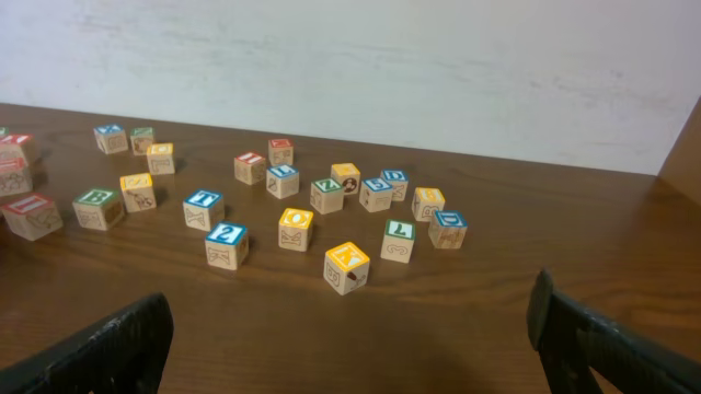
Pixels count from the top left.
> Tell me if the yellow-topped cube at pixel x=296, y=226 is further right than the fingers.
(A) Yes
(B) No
B
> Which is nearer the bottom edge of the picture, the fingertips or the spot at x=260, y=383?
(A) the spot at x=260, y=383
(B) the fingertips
A
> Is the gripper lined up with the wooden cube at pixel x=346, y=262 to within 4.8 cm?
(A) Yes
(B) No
B
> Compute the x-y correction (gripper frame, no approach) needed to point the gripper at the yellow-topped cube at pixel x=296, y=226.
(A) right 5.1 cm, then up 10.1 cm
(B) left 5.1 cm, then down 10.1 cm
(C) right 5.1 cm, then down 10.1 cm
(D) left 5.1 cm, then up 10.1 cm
B
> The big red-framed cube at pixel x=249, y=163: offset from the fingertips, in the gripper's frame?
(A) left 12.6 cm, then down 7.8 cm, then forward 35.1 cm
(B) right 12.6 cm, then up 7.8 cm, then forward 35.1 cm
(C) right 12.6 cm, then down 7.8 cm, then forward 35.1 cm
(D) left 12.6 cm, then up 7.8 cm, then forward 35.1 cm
A
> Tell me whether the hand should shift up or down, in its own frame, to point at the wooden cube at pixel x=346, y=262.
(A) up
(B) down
B
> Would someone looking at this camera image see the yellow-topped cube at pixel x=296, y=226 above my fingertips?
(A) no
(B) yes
B
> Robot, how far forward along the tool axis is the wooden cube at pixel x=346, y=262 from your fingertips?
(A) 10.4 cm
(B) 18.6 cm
B
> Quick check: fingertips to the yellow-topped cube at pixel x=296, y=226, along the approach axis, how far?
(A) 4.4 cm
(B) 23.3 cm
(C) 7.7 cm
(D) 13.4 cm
B
